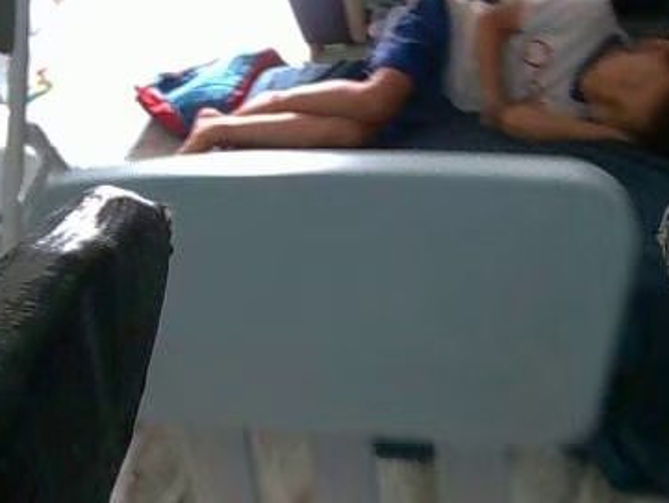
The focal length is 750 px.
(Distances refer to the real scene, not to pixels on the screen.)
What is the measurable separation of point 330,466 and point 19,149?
53.2 centimetres

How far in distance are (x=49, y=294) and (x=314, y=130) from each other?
43.33 inches

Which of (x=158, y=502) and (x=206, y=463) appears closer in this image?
(x=206, y=463)

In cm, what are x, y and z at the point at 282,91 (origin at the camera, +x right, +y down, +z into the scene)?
(-8.5, -26.1, 122.0)

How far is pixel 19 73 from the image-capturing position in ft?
2.704

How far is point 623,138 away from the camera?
1034 mm

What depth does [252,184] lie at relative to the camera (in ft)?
1.390

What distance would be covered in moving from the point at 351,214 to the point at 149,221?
323 millimetres

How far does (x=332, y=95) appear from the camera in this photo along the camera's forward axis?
3.759 feet

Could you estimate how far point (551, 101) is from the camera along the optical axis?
1094mm

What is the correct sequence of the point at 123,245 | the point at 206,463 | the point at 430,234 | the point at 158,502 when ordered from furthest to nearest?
the point at 158,502, the point at 206,463, the point at 430,234, the point at 123,245

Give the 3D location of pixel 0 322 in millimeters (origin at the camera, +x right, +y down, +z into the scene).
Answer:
(-29, 6, 68)

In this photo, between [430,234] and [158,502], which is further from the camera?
[158,502]

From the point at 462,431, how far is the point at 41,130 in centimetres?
62.5

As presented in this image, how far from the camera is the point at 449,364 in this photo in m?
0.448

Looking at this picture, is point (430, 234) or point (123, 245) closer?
point (123, 245)

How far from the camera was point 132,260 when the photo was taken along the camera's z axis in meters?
0.089

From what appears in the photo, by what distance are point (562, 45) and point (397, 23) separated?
0.255 metres

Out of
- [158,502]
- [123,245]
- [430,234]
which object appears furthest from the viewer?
[158,502]

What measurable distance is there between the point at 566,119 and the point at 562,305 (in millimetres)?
733

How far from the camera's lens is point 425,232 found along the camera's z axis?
41.2cm

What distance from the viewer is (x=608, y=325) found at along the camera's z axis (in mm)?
413

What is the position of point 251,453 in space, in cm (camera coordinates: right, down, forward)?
(-5.8, 14.0, 55.1)
